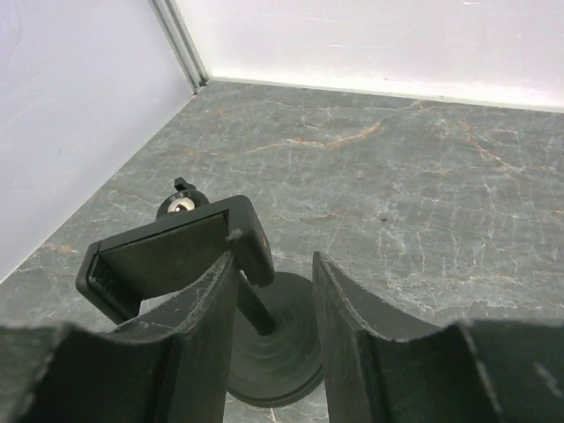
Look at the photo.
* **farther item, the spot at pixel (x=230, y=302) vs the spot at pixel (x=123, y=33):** the spot at pixel (x=123, y=33)
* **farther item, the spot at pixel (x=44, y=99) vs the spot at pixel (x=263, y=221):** the spot at pixel (x=44, y=99)
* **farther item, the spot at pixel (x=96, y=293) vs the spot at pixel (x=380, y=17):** the spot at pixel (x=380, y=17)
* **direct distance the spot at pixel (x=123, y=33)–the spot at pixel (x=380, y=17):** 401 mm
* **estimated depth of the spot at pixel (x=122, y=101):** 582 mm
